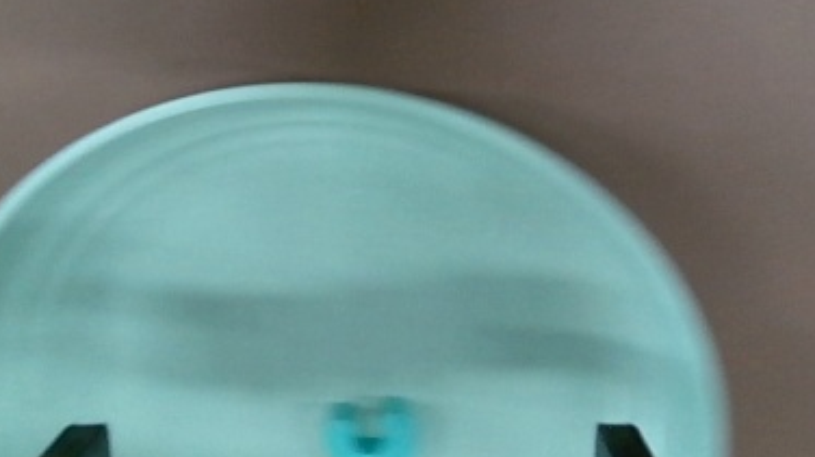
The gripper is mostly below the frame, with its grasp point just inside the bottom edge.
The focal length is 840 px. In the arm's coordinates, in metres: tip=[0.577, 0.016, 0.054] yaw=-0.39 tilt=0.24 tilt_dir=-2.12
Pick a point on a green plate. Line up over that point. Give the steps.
Green plate: pixel (350, 317)
Spot straight below the gripper: (375, 300)
Error right in the image: about -0.007 m
Error up in the image: about -0.005 m
Image right, in the arm's axes = (cos(yaw), sin(yaw)) = (cos(-0.39), sin(-0.39)) = (0.925, -0.380)
Image up, in the arm's axes = (-sin(yaw), cos(yaw)) = (0.380, 0.925)
Move = error right * image right + error up * image up = -0.007 * (0.925, -0.380) + (-0.005) * (0.380, 0.925) = (-0.008, -0.002) m
Target = tip + move = (0.577, 0.016) + (-0.008, -0.002) = (0.569, 0.014) m
Length of the move = sqrt((-0.008)^2 + (-0.002)^2) = 0.008 m
Lined up before the move (within 0.02 m)? 0.008 < 0.02, so yes
